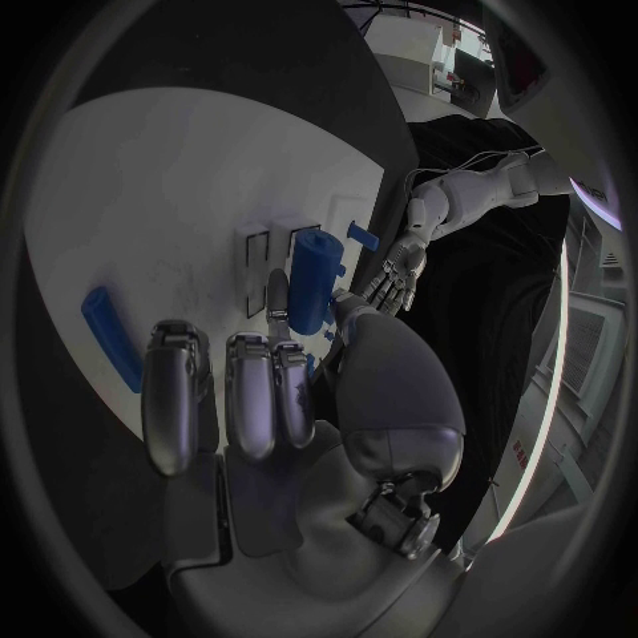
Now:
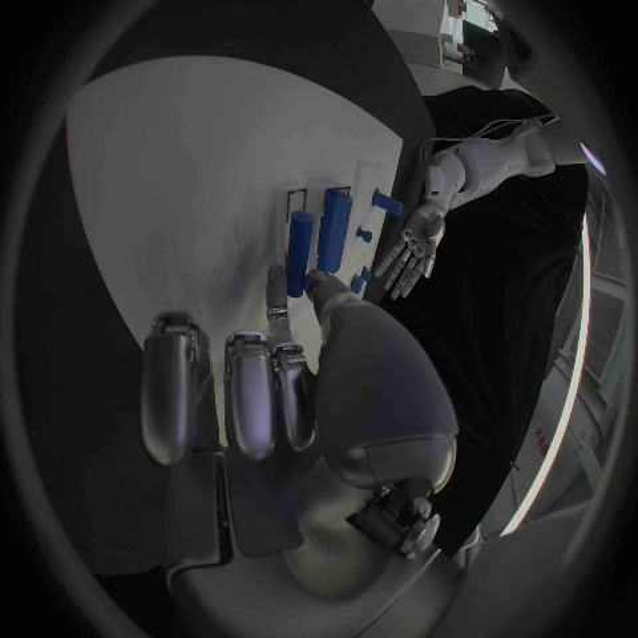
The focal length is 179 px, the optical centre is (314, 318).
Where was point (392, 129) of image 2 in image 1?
[373, 159]
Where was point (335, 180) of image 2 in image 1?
[304, 216]
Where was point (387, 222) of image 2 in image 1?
[362, 256]
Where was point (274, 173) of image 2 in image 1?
[234, 213]
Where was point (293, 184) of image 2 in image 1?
[254, 224]
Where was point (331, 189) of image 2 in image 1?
[297, 230]
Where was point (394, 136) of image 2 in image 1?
[374, 166]
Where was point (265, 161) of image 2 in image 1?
[223, 200]
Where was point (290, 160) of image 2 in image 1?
[253, 197]
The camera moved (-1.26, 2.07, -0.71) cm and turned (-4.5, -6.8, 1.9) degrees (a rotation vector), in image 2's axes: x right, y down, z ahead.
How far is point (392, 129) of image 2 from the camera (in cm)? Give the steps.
Match in image 1: (373, 159)
Lens distortion: too large to triangulate
Estimated depth ~ 19.7 cm
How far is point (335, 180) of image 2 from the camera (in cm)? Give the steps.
Match in image 1: (304, 216)
Lens distortion: too large to triangulate
Estimated depth ~ 15.6 cm
